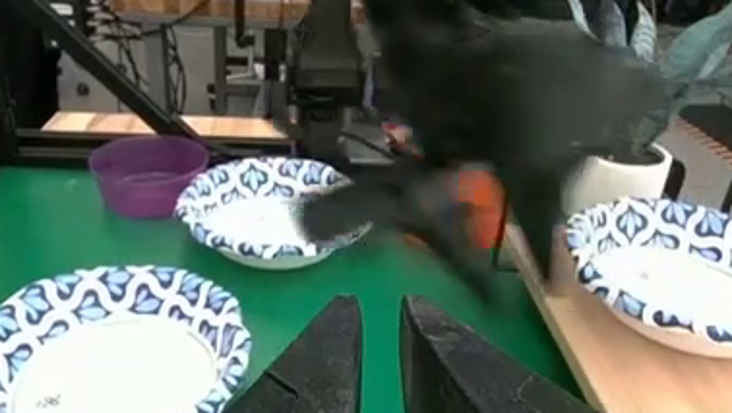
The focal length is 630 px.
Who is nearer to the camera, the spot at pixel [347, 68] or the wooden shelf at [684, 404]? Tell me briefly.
Should be the wooden shelf at [684, 404].
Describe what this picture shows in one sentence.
Black gripper fingers point over a table with patterned bowls or plates and a plastic bowl, while a blurry dark robot arm moves across the scene near a potted plant.
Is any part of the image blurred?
Yes, the dark shape in the upper middle and right is blurred, as if moving.
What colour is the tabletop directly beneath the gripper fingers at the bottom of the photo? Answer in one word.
Green
